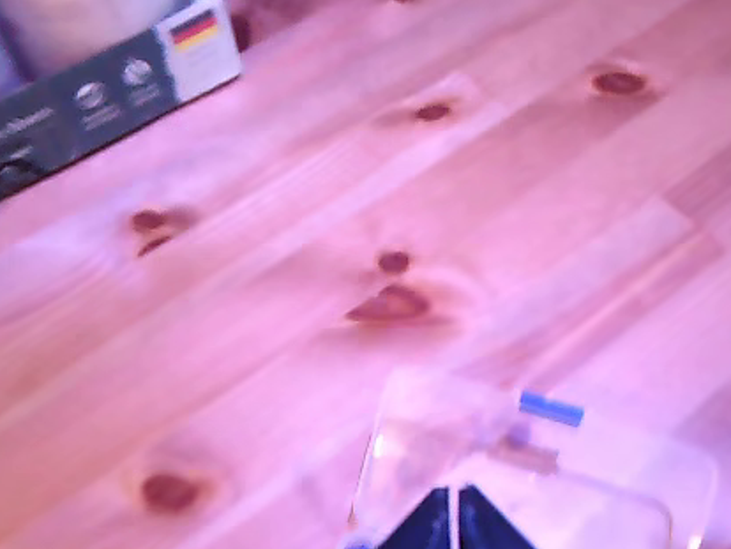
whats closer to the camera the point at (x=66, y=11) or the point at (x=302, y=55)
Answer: the point at (x=66, y=11)
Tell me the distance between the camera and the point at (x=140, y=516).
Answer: That's 328 mm.
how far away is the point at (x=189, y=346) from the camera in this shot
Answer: 374 mm from the camera.
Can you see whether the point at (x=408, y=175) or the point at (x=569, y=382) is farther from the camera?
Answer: The point at (x=408, y=175), by depth.
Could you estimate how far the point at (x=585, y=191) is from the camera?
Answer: The point at (x=585, y=191) sits about 413 mm away.
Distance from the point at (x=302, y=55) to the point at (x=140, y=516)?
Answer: Around 281 mm, point to point.
